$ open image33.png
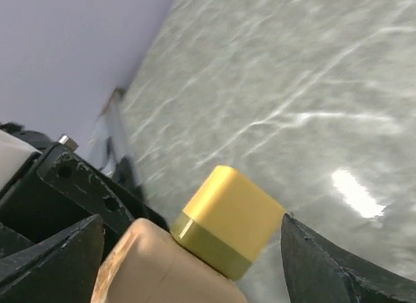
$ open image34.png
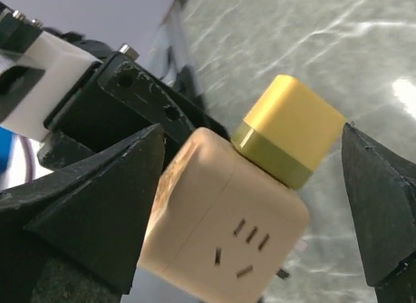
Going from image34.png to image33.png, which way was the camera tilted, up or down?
Up
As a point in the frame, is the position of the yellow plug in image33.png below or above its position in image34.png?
Below
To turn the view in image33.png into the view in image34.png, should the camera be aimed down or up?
Down
